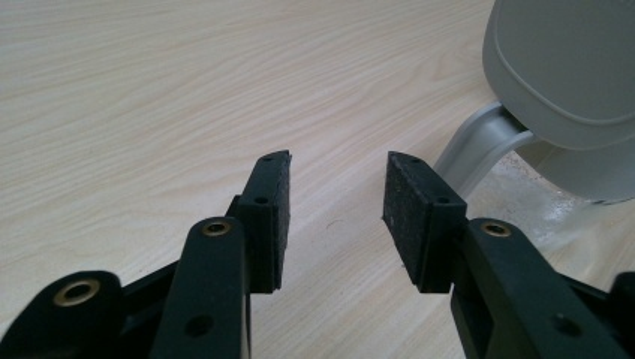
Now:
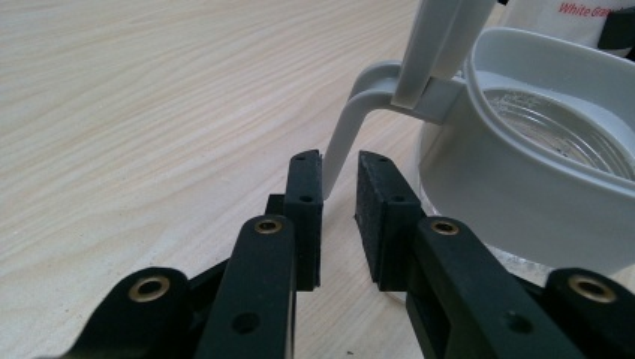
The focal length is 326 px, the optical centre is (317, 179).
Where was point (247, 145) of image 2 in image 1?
[323, 120]
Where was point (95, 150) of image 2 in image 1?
[211, 116]
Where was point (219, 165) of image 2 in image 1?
[302, 133]
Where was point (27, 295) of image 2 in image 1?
[180, 205]
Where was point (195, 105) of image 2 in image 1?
[281, 89]
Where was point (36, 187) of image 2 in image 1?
[175, 139]
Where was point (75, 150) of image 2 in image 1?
[197, 115]
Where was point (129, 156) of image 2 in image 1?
[236, 122]
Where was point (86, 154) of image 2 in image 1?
[205, 119]
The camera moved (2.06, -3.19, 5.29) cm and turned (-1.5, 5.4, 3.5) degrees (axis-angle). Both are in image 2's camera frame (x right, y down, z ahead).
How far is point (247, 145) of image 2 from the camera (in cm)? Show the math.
Match in image 1: (323, 120)
Lens distortion: small
Corrected for the turn = (323, 120) rotated by (1.5, -5.4, -3.5) degrees = (288, 112)
Shift in x = 288 − 247 = 41 px
Pixels from centre = 288 − 317 = -29 px
Depth = (focal length × move right − pixels from centre × move ahead) / shift = (326 × 2.06 − (-29) × 5.29) / 41 = (671.56 − (-153.41)) / 41 = 824.97 / 41 = 20.1 cm
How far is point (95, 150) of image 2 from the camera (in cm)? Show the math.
Match in image 1: (211, 116)
Lens distortion: small
Corrected for the turn = (211, 116) rotated by (1.5, -5.4, -3.5) degrees = (171, 112)
Shift in x = 171 − 95 = 76 px
Pixels from centre = 171 − 317 = -146 px
Depth = (focal length × move right − pixels from centre × move ahead) / shift = (326 × 2.06 − (-146) × 5.29) / 76 = (671.56 − (-772.34)) / 76 = 1443.9 / 76 = 19.0 cm
